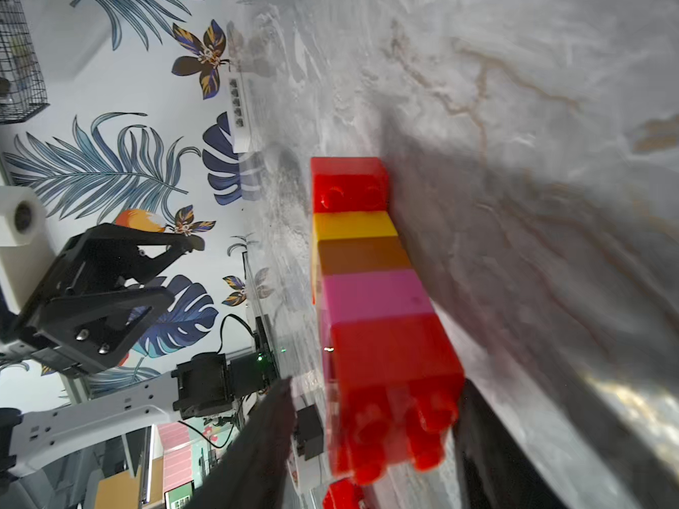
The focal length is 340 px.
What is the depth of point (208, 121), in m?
0.691
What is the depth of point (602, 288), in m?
0.074
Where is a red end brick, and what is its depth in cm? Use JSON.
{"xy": [392, 372], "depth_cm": 8.2}
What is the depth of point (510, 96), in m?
0.089
